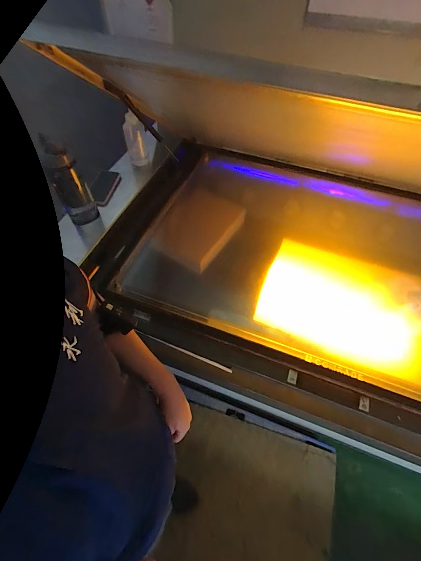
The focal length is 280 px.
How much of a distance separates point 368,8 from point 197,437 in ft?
5.453

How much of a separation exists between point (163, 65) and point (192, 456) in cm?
155.5

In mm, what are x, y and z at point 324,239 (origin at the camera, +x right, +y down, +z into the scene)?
(483, -171, 1200)

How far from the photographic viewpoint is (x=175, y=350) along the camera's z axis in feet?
3.176

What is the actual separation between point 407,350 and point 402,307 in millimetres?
155

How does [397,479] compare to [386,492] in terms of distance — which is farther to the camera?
[386,492]

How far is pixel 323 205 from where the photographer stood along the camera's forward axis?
47.26 inches

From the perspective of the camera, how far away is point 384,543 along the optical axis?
142.2 cm

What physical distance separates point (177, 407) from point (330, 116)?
1.985 feet

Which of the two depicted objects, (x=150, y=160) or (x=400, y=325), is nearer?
(x=400, y=325)

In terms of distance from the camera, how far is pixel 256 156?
117.2 cm

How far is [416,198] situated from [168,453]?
4.006 ft

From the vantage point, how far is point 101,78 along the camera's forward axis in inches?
23.66

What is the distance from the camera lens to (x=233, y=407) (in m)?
1.453

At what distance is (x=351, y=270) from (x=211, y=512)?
1.258 metres

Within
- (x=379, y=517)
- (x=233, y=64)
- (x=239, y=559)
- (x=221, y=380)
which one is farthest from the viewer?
(x=379, y=517)

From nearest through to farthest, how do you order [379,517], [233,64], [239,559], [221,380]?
1. [233,64]
2. [221,380]
3. [239,559]
4. [379,517]

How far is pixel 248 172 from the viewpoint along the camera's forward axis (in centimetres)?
123.2

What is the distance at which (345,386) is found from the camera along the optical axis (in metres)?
0.682

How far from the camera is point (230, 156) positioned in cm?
122.8

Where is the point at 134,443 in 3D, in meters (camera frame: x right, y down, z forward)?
(-0.096, 0.206, 0.359)

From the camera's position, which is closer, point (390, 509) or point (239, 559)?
point (239, 559)

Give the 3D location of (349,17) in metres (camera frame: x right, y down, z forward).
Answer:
(0.315, -0.599, 0.645)
